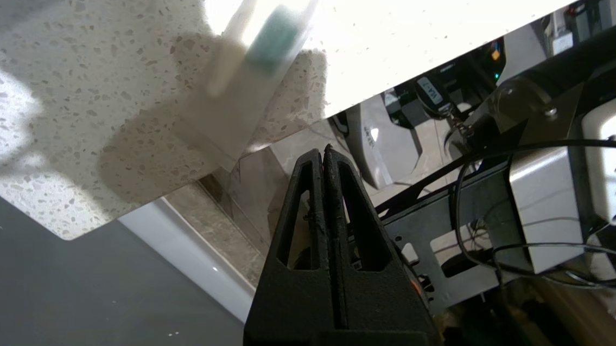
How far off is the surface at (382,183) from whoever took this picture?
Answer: 1.089 m
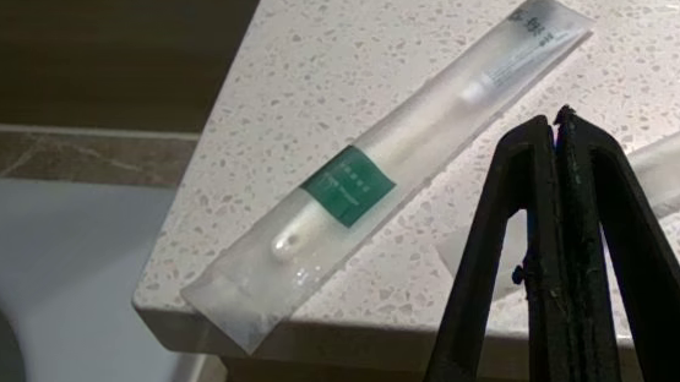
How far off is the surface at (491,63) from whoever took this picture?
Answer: 0.355 m
